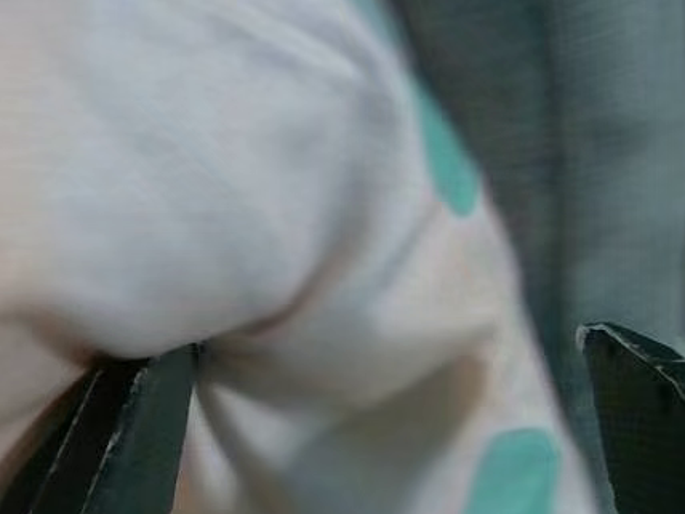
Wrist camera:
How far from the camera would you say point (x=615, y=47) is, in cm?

15.9 centimeters.

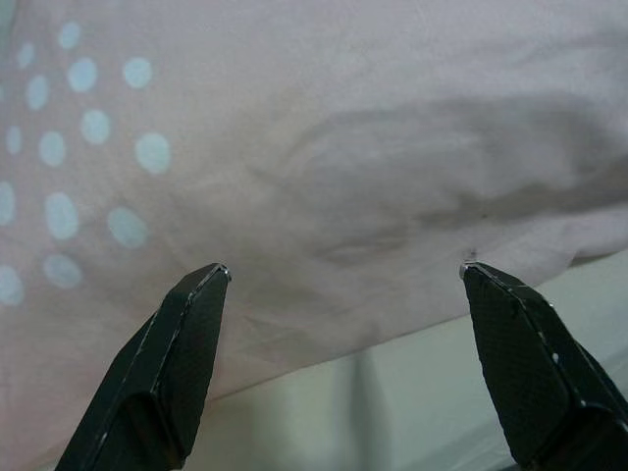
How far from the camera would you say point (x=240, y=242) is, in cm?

14.4 centimeters.

